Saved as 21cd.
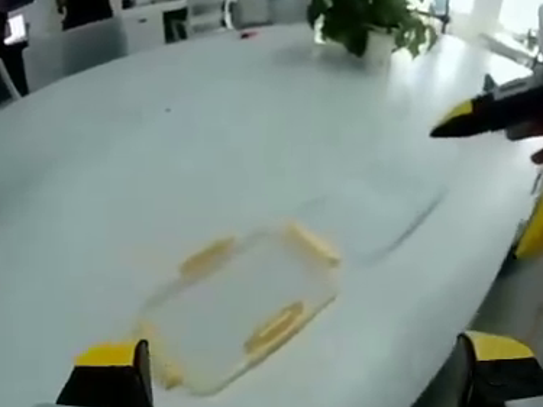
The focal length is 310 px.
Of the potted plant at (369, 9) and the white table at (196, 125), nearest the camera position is the white table.
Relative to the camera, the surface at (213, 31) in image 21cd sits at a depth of 270.2 centimetres.
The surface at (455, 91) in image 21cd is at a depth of 69.7 centimetres.
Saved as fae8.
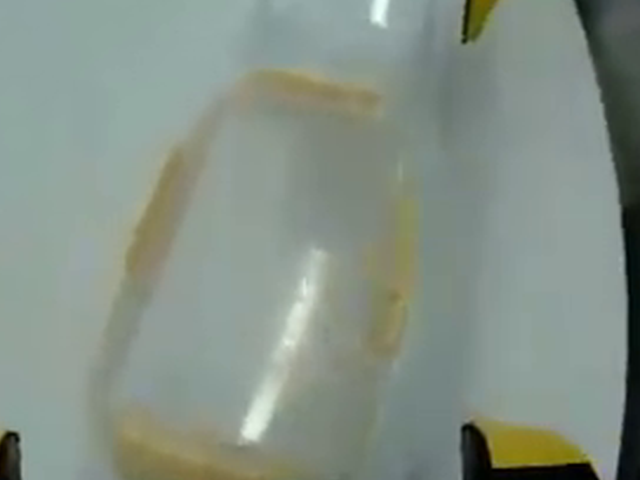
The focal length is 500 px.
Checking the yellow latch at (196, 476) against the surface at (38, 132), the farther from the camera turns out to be the surface at (38, 132).
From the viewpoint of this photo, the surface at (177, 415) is 17.5 centimetres away.
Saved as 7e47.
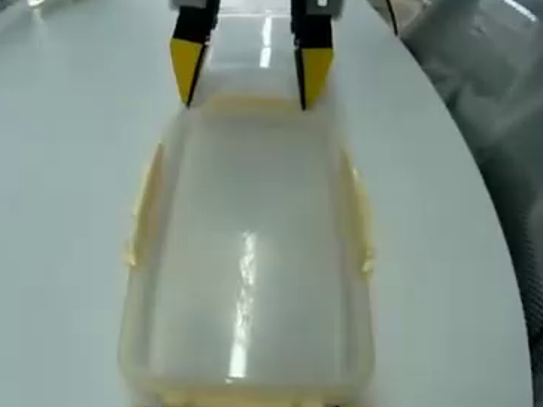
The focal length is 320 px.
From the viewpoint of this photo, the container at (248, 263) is 15.1 centimetres away.
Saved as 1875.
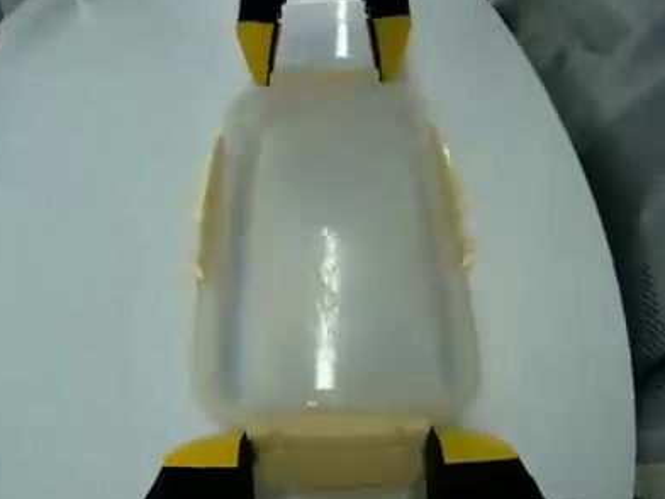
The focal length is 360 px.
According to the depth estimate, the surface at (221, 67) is 24.9 centimetres from the camera.
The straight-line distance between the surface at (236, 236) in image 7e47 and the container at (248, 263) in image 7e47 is 1.6 centimetres.
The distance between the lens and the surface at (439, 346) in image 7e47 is 13.2 centimetres.
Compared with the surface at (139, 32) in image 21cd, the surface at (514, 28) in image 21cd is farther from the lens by 95.4 centimetres.
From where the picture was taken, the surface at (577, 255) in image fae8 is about 22.3 centimetres away.
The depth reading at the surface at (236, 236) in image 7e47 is 16.0 centimetres.
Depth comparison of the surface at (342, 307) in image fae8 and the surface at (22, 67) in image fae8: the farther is the surface at (22, 67) in image fae8.
